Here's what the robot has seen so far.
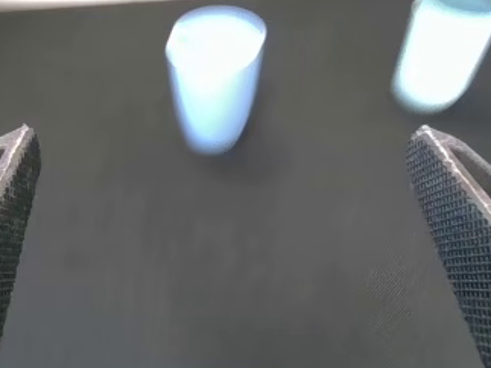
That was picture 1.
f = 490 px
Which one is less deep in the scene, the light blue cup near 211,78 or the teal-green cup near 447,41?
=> light blue cup
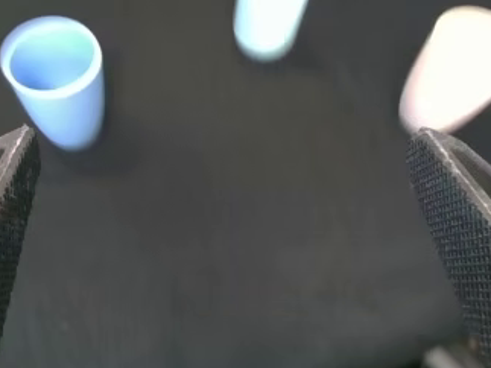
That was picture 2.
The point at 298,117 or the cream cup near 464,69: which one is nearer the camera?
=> cream cup near 464,69
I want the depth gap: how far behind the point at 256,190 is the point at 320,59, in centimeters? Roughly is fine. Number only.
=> 8
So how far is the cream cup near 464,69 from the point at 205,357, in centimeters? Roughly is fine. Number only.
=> 32
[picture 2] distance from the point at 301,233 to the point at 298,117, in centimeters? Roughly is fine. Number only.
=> 12
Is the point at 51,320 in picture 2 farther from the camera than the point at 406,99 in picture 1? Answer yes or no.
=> No.
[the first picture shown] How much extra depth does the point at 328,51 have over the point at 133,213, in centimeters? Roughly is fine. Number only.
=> 17
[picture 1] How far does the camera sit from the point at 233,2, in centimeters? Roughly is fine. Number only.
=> 69
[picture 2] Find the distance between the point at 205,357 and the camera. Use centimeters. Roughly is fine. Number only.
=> 39
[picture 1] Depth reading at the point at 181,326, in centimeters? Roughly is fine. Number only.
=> 35
